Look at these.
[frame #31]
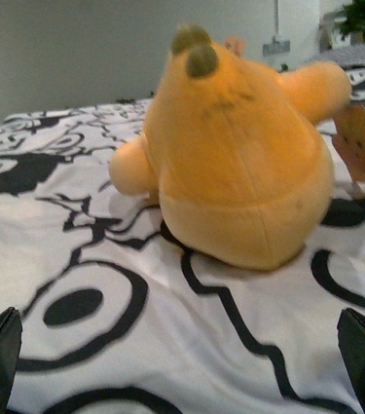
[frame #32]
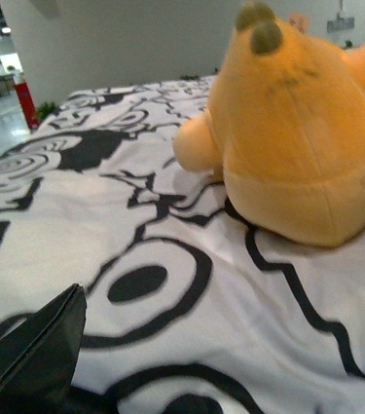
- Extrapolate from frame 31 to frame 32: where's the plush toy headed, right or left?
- right
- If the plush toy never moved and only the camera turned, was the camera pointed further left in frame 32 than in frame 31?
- yes
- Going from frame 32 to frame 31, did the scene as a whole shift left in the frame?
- yes
